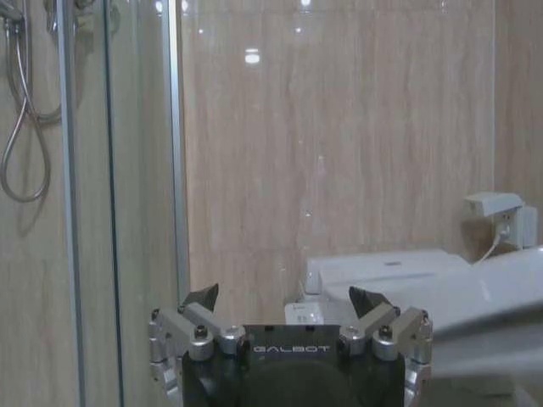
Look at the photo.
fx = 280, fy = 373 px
**Question:** Depth check: which is nearer the camera, the point at (149, 281) or the point at (323, 157)?
**Answer:** The point at (149, 281)

**Question:** More than 200 cm between the camera and the point at (284, 224)? Answer yes or no.
**Answer:** No

**Question:** the point at (372, 275) further from lens than the point at (184, 49)
Answer yes or no.
**Answer:** No

**Question:** Along the viewing direction, how far away is the point at (143, 214) (centimeters)?
**Answer:** 69.7 cm

